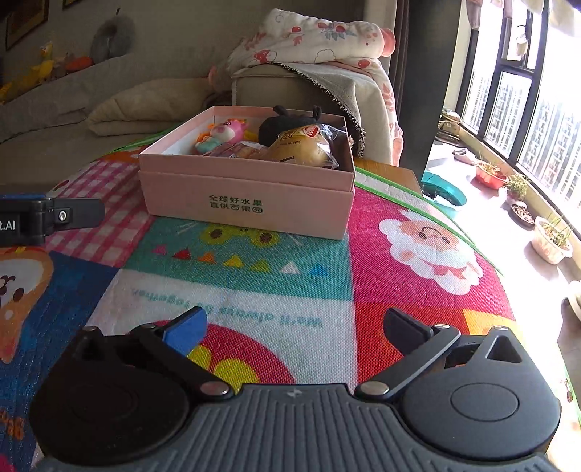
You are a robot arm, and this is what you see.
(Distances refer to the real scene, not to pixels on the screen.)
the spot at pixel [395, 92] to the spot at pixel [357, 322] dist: 79cm.
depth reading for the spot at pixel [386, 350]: 16cm.
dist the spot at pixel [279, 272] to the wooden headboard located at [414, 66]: Not in the image.
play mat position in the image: [399, 291]
